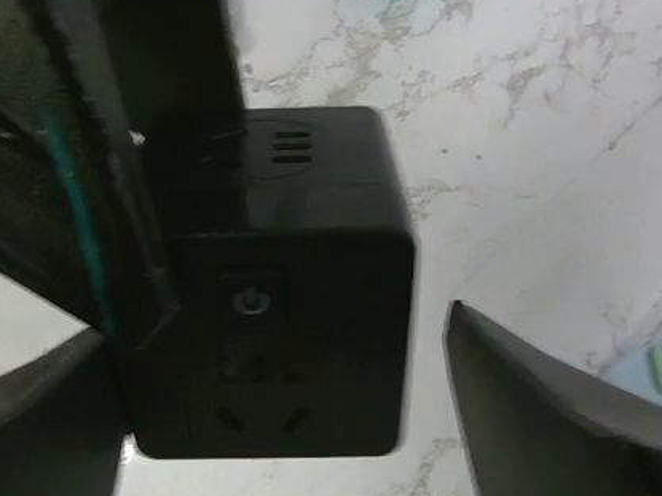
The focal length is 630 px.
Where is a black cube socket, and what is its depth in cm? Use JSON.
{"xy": [281, 361], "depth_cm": 11.7}
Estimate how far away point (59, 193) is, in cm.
9.6
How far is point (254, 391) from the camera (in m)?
0.121
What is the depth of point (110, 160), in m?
0.091
